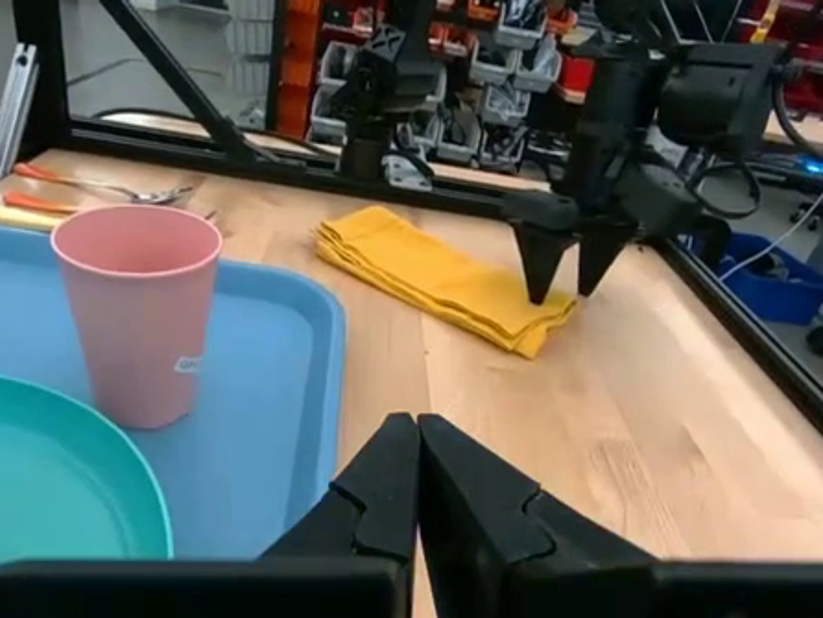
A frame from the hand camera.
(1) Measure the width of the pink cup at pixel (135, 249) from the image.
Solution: 6.4 cm
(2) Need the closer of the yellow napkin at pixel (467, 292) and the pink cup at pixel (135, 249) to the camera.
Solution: the pink cup
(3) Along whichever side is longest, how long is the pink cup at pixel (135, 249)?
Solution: 12.4 cm
